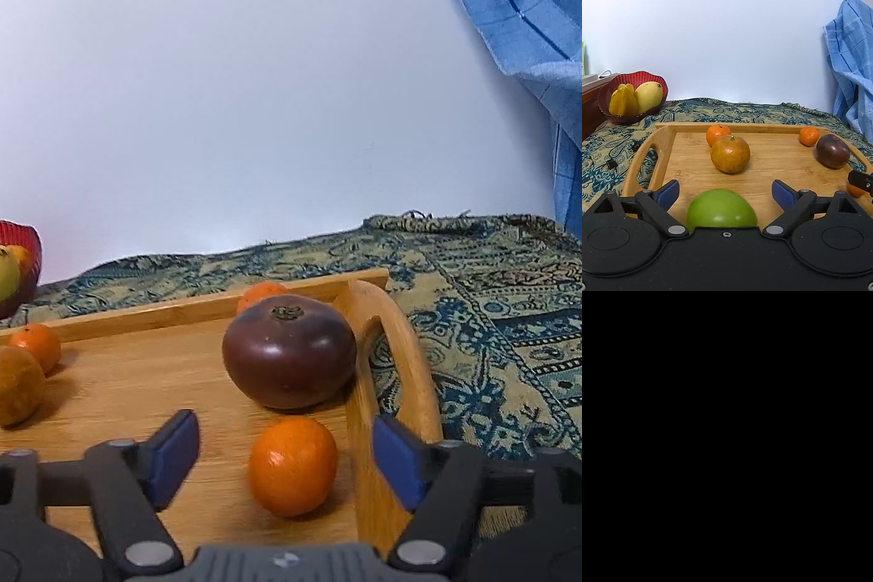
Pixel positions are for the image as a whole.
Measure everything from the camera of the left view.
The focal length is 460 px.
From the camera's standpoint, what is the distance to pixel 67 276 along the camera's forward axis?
0.72 m

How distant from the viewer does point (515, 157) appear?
0.63 meters

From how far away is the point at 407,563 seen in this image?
2.13 inches

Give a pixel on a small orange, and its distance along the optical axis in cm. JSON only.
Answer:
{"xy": [292, 466], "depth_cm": 14.7}

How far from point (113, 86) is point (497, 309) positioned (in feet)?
2.00

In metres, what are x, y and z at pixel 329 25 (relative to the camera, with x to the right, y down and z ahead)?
(0.055, -0.376, 0.580)

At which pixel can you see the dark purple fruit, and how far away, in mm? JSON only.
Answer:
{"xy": [290, 360], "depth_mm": 206}

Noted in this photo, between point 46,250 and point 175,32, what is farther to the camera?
point 46,250

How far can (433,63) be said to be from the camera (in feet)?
1.94

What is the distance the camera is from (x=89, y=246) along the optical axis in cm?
70.4

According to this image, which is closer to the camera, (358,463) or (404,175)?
(358,463)

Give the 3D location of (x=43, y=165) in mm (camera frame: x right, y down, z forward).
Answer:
(-402, -207, 660)

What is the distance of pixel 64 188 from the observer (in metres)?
0.67

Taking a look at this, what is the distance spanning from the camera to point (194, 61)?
0.60 metres

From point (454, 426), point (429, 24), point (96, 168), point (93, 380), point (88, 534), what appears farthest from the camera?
point (96, 168)

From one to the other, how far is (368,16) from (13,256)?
568 millimetres

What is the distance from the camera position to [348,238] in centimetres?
55.6

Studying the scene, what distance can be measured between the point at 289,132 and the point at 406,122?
0.17 metres

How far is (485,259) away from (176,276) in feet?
1.06
